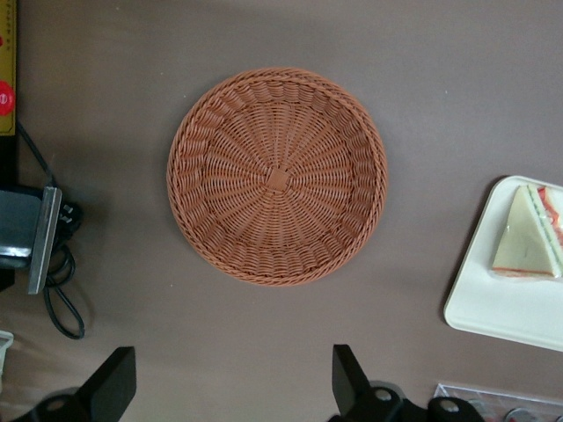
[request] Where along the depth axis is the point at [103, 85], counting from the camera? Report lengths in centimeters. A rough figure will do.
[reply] About 47 centimeters.
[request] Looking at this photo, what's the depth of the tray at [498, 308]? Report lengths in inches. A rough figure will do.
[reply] Roughly 23 inches from the viewpoint.
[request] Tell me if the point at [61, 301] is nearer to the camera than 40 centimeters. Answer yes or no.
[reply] No.
